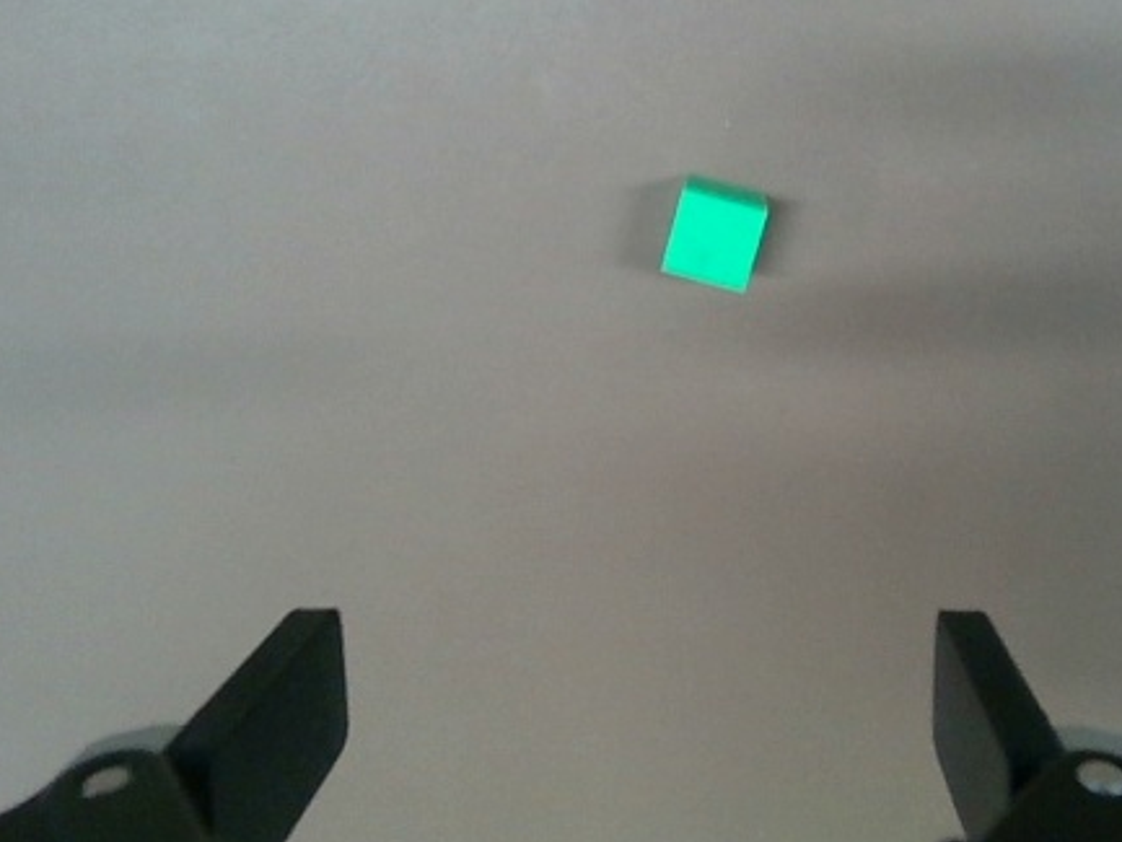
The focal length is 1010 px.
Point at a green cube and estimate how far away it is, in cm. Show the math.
Location: (716, 231)
Edge pixels: (703, 284), (728, 188)
Span in the image = sqrt((728 - 703)^2 + (284 - 188)^2) = 99 px
Physical span ≈ 3.9 cm
Depth = focal length * physical span / span in the image = 1010 * 3.9 / 99 = 39.8 cm
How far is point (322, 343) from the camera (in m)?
0.444
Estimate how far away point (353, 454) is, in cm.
45.8
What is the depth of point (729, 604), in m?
0.473
